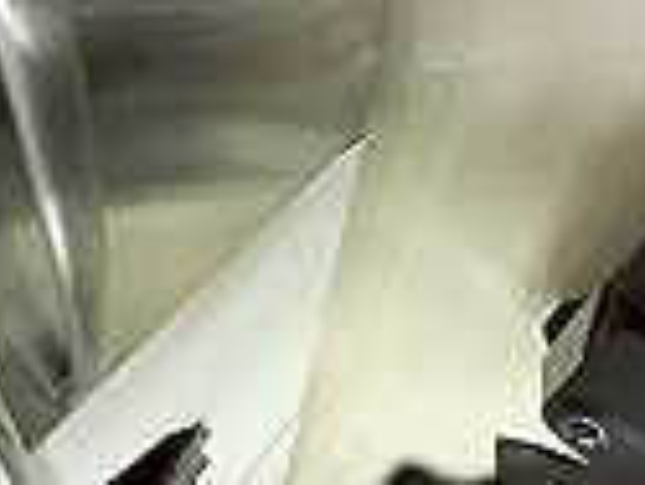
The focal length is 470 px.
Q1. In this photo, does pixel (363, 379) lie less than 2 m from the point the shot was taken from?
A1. Yep.

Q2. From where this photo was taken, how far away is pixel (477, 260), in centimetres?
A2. Roughly 93.8 cm from the viewpoint.

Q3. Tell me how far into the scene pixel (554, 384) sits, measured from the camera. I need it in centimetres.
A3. Looks like 70.4 cm.

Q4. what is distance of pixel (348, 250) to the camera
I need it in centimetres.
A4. About 110.3 cm.

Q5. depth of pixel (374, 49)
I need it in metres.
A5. Depth: 0.817 m.

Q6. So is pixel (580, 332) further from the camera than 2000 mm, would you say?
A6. Nope.

